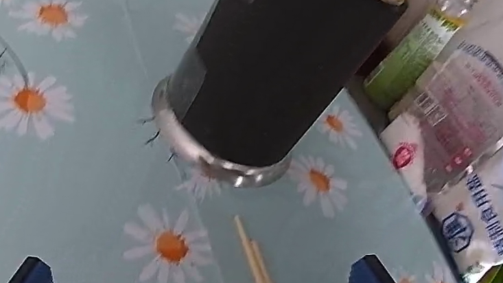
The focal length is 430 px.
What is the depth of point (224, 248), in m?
0.261
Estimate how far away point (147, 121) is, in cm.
30.4
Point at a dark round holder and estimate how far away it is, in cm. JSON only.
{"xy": [291, 29], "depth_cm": 22.5}
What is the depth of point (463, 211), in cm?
35.8
